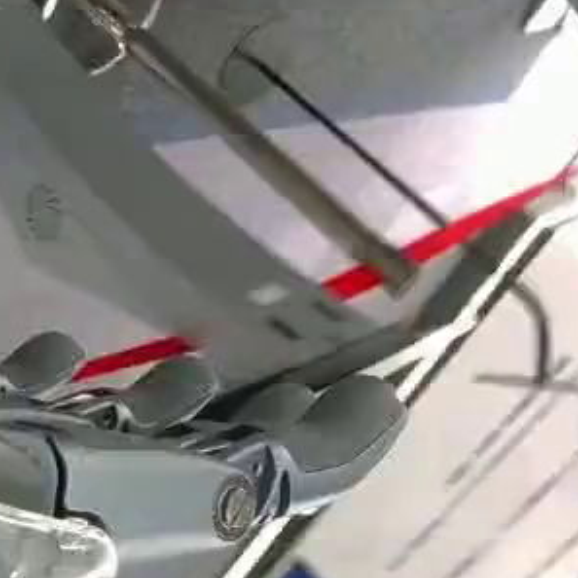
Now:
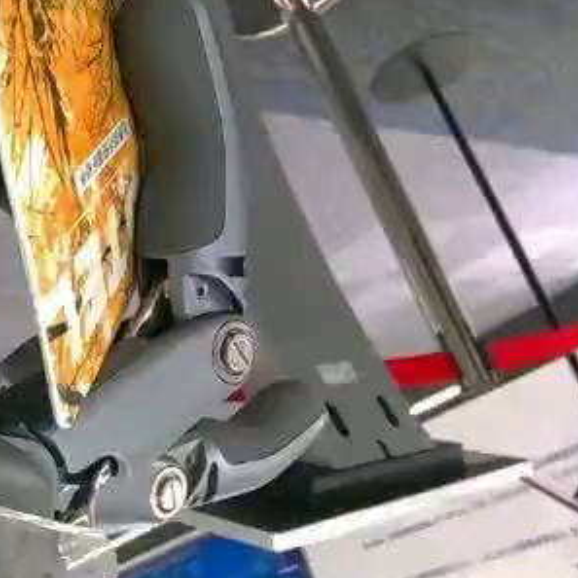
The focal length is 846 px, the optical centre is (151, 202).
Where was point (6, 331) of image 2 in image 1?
out of view
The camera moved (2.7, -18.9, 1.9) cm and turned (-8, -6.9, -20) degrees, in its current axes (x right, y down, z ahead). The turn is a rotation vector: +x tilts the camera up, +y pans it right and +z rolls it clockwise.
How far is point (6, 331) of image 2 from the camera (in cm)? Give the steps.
Match in image 1: out of view, so can't triangulate
Depth ≈ 323.4 cm
